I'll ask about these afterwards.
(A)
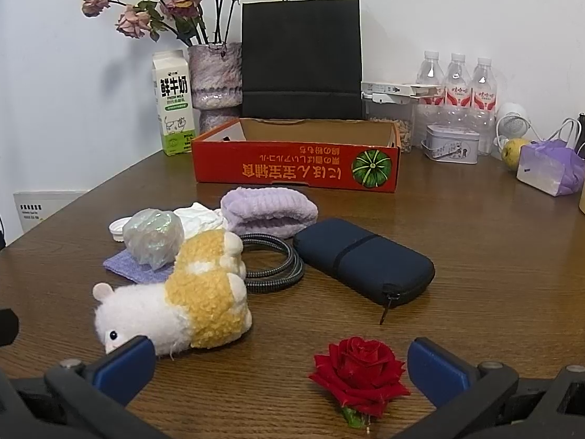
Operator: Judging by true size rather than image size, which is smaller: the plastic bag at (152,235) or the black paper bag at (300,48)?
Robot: The plastic bag.
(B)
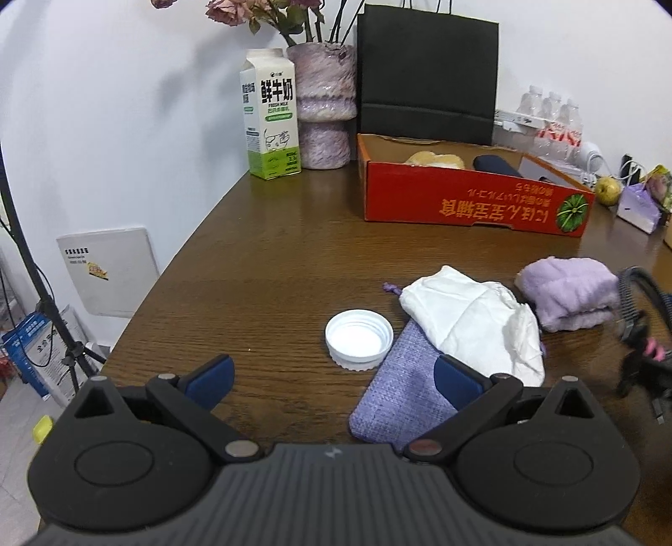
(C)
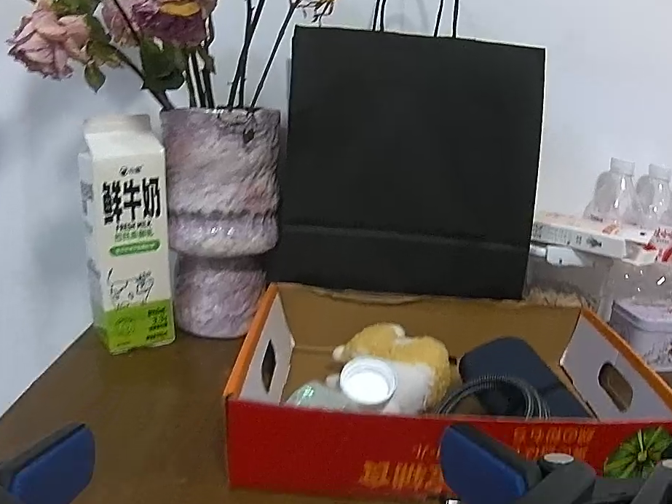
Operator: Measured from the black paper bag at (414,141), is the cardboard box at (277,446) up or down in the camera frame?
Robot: Down.
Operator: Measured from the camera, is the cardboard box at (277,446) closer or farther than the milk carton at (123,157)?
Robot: Closer.
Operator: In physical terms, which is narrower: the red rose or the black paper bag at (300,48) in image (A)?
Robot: The red rose.
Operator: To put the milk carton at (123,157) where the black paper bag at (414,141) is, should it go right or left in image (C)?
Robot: Right.
